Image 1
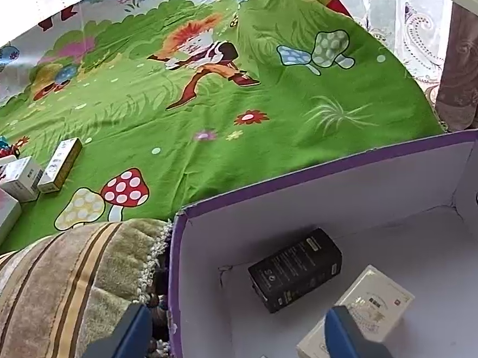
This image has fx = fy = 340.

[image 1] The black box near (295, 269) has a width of 5.0 centimetres.
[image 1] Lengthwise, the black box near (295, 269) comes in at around 8.6 centimetres.
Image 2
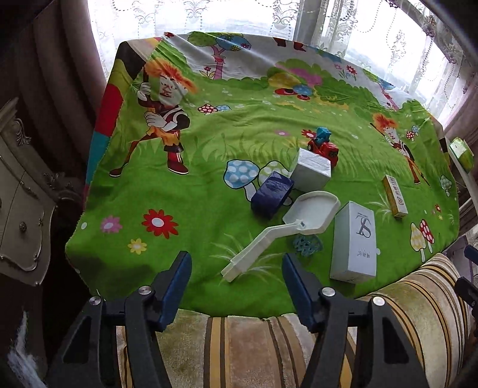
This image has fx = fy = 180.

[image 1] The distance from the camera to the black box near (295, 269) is 29.6 centimetres.
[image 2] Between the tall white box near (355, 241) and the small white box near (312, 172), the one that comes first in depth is the tall white box.
